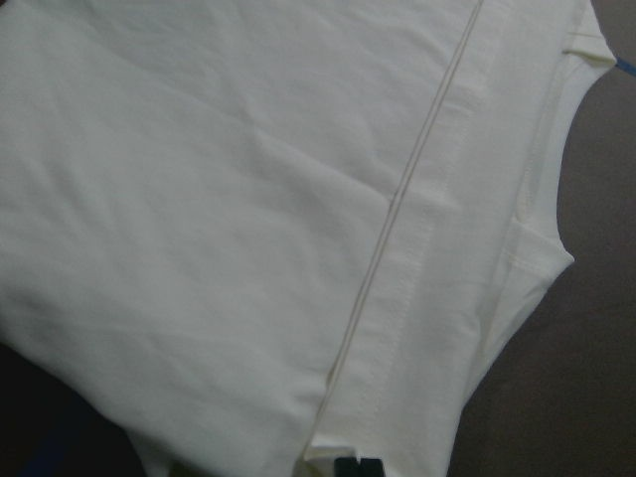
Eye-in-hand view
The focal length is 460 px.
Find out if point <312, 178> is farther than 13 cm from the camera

Yep.

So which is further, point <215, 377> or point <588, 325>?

The farther one is point <588, 325>.

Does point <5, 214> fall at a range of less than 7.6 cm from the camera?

Nope.

